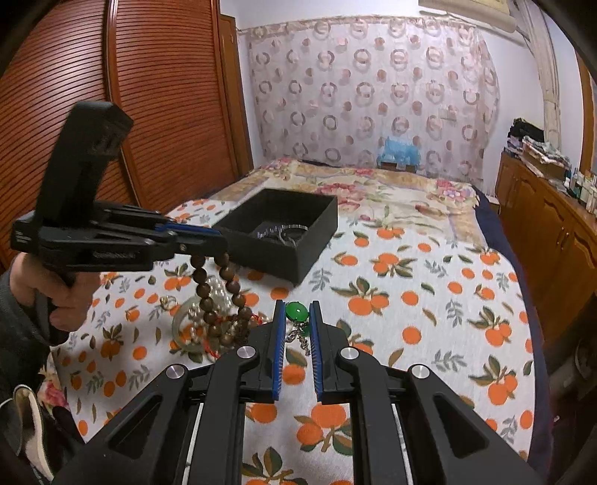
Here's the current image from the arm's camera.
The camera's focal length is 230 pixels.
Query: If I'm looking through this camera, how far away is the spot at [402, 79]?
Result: The depth is 1359 mm.
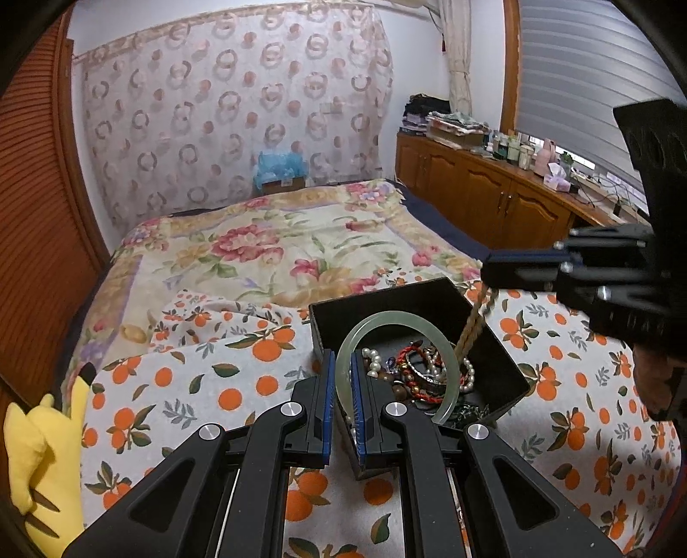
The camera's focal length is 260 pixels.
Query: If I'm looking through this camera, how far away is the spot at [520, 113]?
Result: The depth is 1210 mm.
